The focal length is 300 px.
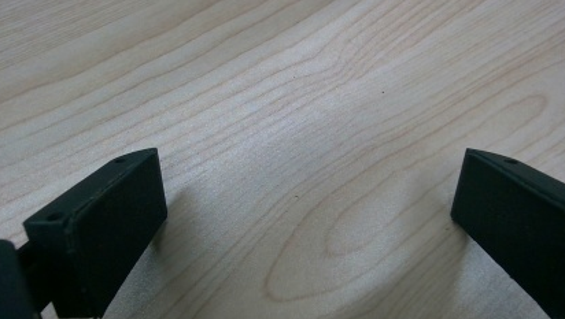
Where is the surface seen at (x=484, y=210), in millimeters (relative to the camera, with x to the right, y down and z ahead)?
(59, 15, 86)

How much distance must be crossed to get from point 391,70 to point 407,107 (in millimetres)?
25

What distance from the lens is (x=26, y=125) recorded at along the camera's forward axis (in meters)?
0.146

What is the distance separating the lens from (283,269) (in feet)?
0.385

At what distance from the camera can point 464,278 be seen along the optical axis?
0.116 meters

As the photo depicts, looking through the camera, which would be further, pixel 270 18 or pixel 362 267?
pixel 270 18

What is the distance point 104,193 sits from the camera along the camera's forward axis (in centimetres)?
6.7

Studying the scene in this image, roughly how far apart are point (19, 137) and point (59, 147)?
21mm

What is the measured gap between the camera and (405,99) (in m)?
0.153

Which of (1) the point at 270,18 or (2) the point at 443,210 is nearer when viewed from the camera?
(2) the point at 443,210

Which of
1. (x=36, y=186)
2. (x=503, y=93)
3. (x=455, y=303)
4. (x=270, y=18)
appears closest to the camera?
(x=455, y=303)

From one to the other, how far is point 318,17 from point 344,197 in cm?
11.4

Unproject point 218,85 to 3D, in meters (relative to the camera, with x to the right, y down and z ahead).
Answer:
(-0.034, -0.039, 0.157)

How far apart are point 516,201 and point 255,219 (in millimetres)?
89

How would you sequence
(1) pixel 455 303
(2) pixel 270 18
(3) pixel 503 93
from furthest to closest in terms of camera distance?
(2) pixel 270 18, (3) pixel 503 93, (1) pixel 455 303

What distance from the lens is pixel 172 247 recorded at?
0.397ft

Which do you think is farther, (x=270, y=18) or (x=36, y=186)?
(x=270, y=18)

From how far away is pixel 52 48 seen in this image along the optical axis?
0.553 feet

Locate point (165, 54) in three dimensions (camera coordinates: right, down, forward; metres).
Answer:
(-0.066, -0.059, 0.167)

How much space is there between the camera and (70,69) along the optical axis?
6.37 inches

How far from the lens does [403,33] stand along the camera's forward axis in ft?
0.568

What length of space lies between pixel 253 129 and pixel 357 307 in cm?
8.9

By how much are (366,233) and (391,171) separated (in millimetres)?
31
